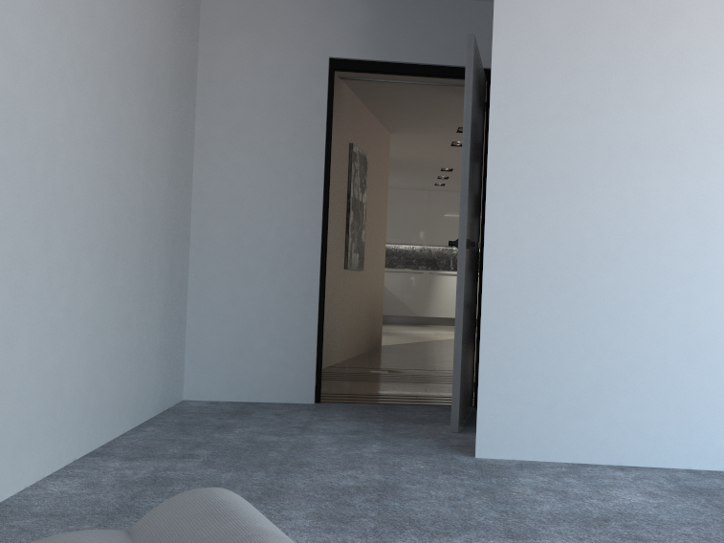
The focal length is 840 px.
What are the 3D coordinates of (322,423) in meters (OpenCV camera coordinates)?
(-0.20, 0.79, 4.45)

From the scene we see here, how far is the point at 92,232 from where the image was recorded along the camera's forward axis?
3557 mm

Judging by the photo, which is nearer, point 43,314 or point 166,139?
point 43,314

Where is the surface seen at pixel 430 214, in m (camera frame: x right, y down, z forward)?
(1.30, -1.07, 15.75)

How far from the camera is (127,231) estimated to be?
13.1 ft

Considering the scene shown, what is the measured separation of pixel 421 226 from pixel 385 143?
6.14 m

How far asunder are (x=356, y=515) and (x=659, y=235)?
1778mm

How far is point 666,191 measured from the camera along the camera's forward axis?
3486 millimetres

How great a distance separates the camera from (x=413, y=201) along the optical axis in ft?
51.8

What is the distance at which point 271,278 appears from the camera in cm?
516

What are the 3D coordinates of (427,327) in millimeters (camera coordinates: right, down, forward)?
(1146, 969, 14564)

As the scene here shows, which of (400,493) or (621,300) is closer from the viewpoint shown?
(400,493)

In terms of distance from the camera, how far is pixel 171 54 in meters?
4.62

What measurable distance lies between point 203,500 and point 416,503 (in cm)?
164

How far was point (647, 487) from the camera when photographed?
3.12 metres

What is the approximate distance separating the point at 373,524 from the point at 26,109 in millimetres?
1741

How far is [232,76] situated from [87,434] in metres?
2.45

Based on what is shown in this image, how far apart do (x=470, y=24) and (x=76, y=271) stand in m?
2.88

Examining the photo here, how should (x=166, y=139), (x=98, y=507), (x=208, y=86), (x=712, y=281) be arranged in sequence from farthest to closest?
(x=208, y=86) > (x=166, y=139) > (x=712, y=281) > (x=98, y=507)

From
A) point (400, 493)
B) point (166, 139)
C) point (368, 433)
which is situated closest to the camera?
point (400, 493)

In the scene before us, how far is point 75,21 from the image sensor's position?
10.8 ft

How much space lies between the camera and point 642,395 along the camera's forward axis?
11.4ft

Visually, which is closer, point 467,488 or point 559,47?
point 467,488
